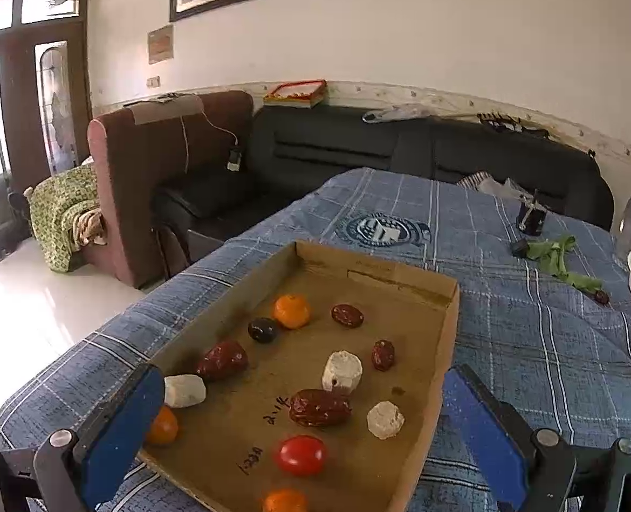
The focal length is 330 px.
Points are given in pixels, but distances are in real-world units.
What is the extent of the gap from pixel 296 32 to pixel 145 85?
1440mm

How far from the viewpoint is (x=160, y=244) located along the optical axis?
5.019ft

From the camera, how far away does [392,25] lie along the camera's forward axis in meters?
1.34

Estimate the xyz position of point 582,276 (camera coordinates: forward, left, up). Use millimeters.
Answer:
(383, -407, -26)

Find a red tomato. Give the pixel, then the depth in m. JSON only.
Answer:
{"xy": [300, 455], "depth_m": 0.178}

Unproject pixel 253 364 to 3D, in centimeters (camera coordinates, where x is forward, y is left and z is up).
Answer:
(27.4, 5.4, -9.4)

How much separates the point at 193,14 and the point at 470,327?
8.029ft

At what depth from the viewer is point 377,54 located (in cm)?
145.0

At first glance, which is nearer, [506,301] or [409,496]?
[409,496]

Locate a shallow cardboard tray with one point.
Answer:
(448, 326)

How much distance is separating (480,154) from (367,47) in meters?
0.81

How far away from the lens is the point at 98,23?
2.08m

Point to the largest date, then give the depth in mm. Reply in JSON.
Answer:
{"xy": [319, 407], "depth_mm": 214}

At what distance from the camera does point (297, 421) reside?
0.22 m

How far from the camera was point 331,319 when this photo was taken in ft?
1.08

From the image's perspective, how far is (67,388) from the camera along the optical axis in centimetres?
21.5

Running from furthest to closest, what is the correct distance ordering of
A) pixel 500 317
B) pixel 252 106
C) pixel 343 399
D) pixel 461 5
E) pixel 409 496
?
pixel 252 106 > pixel 461 5 > pixel 500 317 > pixel 343 399 > pixel 409 496

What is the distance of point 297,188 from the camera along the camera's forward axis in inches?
61.88

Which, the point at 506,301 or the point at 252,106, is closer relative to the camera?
the point at 506,301

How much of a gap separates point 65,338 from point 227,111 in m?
1.46
